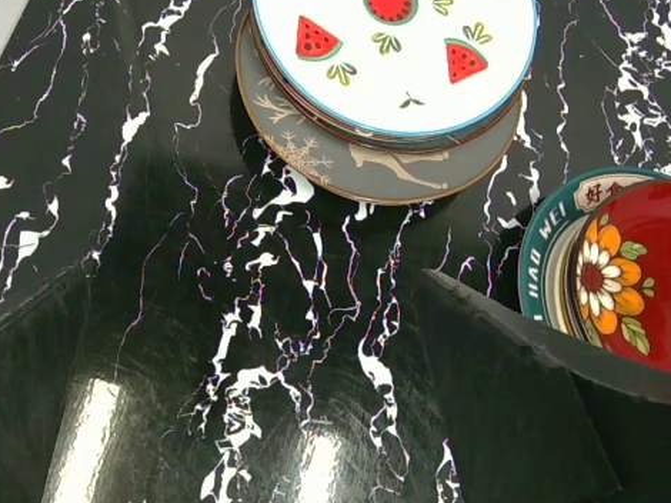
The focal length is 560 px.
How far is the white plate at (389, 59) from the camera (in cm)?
40.6
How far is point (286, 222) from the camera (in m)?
0.392
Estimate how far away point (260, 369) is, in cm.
35.8
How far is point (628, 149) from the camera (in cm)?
44.3
